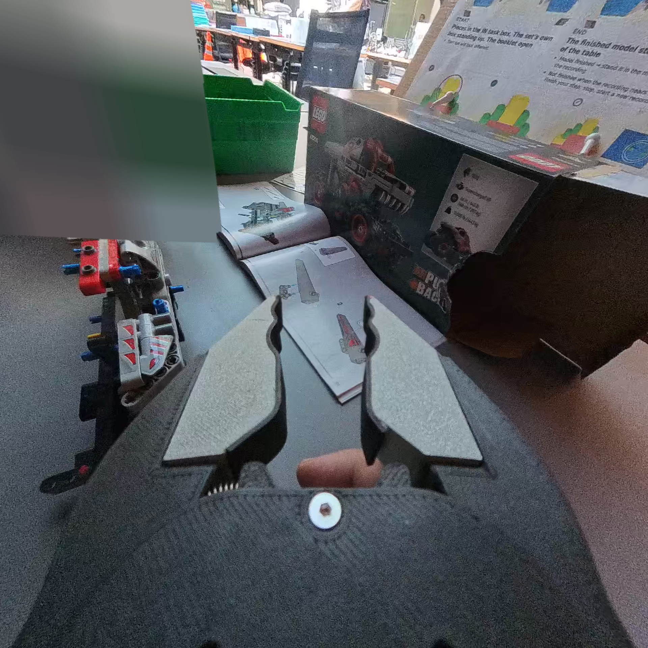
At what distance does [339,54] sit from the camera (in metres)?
1.342

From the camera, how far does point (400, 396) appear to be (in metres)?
0.078

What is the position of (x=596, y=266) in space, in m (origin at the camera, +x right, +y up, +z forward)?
(0.198, 0.042, 0.198)

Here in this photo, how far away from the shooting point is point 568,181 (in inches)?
6.04

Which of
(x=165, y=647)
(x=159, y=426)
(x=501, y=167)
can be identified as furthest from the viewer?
(x=501, y=167)

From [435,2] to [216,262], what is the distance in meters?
7.407

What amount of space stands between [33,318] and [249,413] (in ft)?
0.871

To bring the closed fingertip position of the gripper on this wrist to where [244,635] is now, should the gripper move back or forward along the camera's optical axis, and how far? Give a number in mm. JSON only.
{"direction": "back", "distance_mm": 116}

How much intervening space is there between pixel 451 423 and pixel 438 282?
194 mm

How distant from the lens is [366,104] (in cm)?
25.1

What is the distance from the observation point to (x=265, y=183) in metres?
0.449

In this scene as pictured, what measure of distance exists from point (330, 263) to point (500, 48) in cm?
29.0

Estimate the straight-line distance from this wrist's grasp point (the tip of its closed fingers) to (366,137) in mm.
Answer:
190

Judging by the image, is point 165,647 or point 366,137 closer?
point 165,647

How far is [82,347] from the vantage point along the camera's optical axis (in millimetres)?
208

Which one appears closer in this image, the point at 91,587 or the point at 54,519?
the point at 91,587

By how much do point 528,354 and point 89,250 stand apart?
33.9 centimetres

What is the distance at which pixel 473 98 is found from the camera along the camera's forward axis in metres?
0.307

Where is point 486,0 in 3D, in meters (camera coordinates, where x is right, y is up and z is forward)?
(0.178, 0.354, 0.298)

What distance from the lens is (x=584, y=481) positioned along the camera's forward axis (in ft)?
0.593

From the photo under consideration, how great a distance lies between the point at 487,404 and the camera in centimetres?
7.6

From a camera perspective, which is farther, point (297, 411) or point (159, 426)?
point (297, 411)

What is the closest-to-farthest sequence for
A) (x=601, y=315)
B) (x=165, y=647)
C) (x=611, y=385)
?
(x=165, y=647), (x=601, y=315), (x=611, y=385)

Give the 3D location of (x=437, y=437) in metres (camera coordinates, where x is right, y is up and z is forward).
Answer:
(0.028, -0.028, 0.067)

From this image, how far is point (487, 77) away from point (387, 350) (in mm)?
378

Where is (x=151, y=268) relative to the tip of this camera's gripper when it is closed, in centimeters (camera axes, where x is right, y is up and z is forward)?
(-10.4, 1.9, 1.1)

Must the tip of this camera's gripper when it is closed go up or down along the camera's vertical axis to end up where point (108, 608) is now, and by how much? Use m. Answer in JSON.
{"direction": "down", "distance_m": 0.055}
